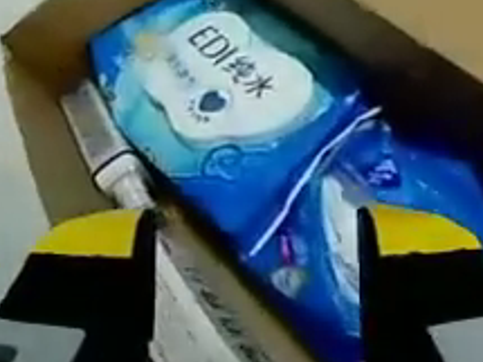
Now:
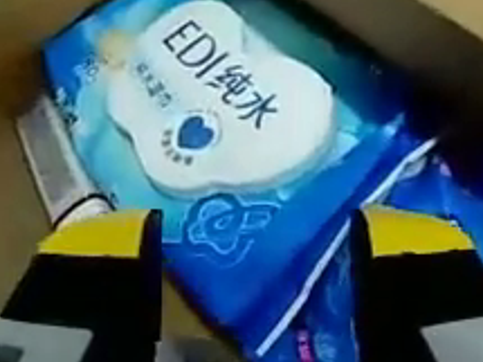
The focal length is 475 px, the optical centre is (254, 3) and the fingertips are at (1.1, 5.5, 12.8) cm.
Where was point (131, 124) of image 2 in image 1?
[163, 97]
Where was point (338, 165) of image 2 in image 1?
[314, 123]
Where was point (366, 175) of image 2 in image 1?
[331, 128]
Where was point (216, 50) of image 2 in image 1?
[229, 46]
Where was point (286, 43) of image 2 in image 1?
[281, 43]
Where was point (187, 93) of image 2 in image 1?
[206, 75]
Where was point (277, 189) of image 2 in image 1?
[270, 141]
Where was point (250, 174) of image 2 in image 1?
[251, 129]
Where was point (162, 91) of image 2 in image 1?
[187, 74]
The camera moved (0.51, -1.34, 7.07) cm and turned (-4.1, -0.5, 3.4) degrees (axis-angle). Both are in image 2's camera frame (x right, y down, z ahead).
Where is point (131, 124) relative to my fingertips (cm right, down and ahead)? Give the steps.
Same point in image 1: (163, 97)
Lens distortion: small
Without the rotation = (163, 97) rotated by (4.1, 0.5, -3.4) degrees = (173, 67)
Shift in y = 67 − 124 = -57 px
Pixels from centre = 67 − 3 = 64 px
Depth = (focal length × move down − pixels from centre × move ahead) / shift = (475 × (-1.34) − 64 × 7.07) / (-57) = (-636.5 − 452.48) / (-57) = -1088.98 / (-57) = 19.1 cm
Right of the camera ≈ -5.2 cm
Down from the camera ≈ 5.1 cm
Offset = (right, down, depth) − fingertips = (-5.2, 5.1, 19.1) − (1.1, 5.5, 12.8) = (-6.3, -0.4, 6.3) cm
Would closing now pinch that exact spot? no
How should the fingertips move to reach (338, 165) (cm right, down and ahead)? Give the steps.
Same point in image 1: (314, 123)
Lens distortion: small
Without the rotation = (314, 123) rotated by (4.1, 0.5, -3.4) degrees = (323, 84)
Shift in y = 84 − 165 = -81 px
Pixels from centre = 84 − 3 = 81 px
Depth = (focal length × move down − pixels from centre × move ahead) / shift = (475 × (-1.34) − 81 × 7.07) / (-81) = (-636.5 − 572.67) / (-81) = -1209.17 / (-81) = 14.9 cm
Right of the camera ≈ 2.8 cm
Down from the camera ≈ 5.4 cm
Offset = (right, down, depth) − fingertips = (2.8, 5.4, 14.9) − (1.1, 5.5, 12.8) = (1.7, -0.1, 2.1) cm
Would closing now pinch that exact spot? no
